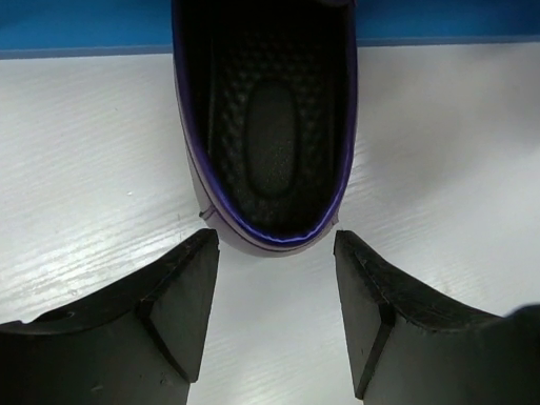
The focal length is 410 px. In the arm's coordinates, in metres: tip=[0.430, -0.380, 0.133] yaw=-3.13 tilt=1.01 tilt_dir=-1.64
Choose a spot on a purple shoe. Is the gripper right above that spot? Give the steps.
Purple shoe: at (263, 2)
Going straight down, the gripper lands at: (272, 238)
Error right in the image ≈ -0.002 m
Error up in the image ≈ 0.127 m
Image right, in the arm's axes = (cos(yaw), sin(yaw)) = (cos(-3.13), sin(-3.13)) = (-1.000, -0.012)
Image up, in the arm's axes = (-sin(yaw), cos(yaw)) = (0.012, -1.000)
Move = error right * image right + error up * image up = -0.002 * (-1.000, -0.012) + 0.127 * (0.012, -1.000) = (0.004, -0.127) m
New position = tip + move = (0.430, -0.380) + (0.004, -0.127) = (0.434, -0.507) m
Length of the move = sqrt(0.004^2 + (-0.127)^2) = 0.127 m
Lined up (within 0.02 m)? 0.127 >= 0.02, so no
